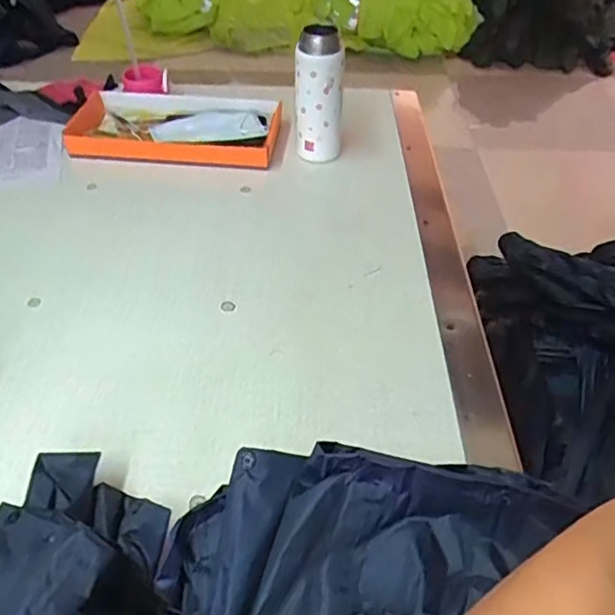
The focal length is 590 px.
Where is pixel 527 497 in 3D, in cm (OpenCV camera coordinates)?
(14.4, 12.4, 38.8)

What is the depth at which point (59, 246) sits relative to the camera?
2.542 feet

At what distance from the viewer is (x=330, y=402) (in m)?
0.584

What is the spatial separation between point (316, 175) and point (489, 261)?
38.2cm

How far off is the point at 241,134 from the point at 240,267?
29.0 cm

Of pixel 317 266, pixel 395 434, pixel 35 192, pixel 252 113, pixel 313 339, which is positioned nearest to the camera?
pixel 395 434

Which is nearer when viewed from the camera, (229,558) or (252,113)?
(229,558)

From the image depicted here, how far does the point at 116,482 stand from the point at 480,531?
0.313 metres

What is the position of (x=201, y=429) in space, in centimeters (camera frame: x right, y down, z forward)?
(-10.1, 11.7, 56.8)

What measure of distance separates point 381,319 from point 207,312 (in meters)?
0.197

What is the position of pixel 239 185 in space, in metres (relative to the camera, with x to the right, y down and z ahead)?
(-0.098, -0.176, 0.859)

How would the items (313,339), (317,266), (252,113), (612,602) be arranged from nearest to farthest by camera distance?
(612,602) < (313,339) < (317,266) < (252,113)

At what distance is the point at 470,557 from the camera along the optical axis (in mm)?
390

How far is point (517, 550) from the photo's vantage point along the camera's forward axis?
1.280ft

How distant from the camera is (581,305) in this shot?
87.4 centimetres

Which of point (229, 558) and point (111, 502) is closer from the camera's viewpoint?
point (229, 558)

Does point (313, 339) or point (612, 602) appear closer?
point (612, 602)

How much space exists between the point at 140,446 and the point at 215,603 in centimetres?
20.8

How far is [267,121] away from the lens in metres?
0.958

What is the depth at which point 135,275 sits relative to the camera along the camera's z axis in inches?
28.82

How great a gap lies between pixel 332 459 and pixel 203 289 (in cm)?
36.8

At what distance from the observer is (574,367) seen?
886mm

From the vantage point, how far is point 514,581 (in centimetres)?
31.8
